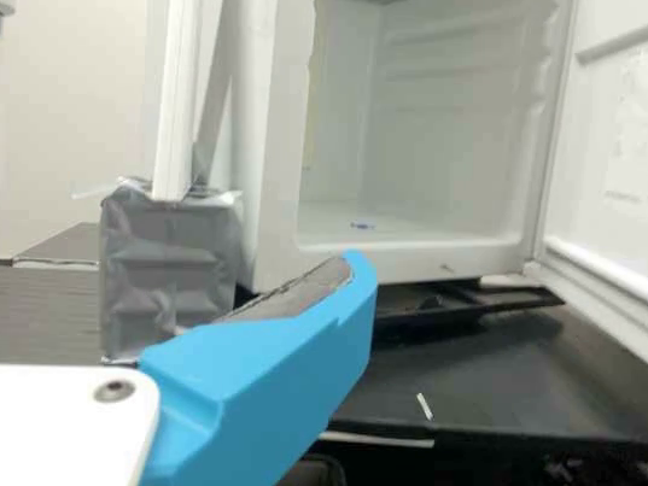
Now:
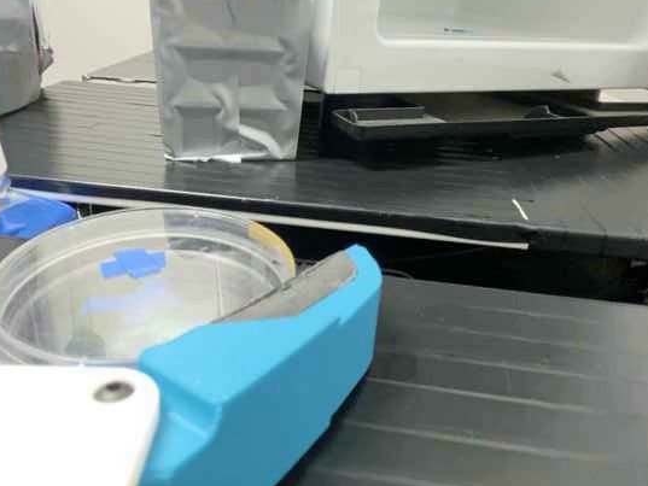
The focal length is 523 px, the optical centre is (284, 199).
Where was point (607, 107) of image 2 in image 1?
[488, 291]
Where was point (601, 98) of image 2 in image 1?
[482, 282]
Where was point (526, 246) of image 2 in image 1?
[432, 443]
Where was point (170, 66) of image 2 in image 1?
[114, 277]
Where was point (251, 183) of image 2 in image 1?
hidden
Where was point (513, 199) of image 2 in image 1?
[418, 394]
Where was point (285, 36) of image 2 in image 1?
[218, 250]
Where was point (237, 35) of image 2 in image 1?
[176, 249]
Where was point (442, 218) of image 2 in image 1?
[360, 418]
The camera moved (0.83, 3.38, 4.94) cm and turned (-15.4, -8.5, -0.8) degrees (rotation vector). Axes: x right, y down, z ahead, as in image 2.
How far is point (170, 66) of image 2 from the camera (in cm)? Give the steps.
Same point in image 1: (114, 277)
Lens distortion: small
Corrected for the turn = (114, 277) rotated by (15.4, 8.5, 0.8) degrees = (197, 133)
Parallax in y = 133 - 66 = 67 px
Pixels from centre = 133 - 199 = -66 px
Depth = (focal length * move down - pixels from centre * move ahead) / parallax = (523 * 3.38 - (-66) * 4.94) / 67 = (1767.74 - (-326.04)) / 67 = 2093.78 / 67 = 31.3 cm
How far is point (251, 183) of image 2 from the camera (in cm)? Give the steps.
Same point in image 1: hidden, so can't triangulate
Estimated depth ~ 31.0 cm
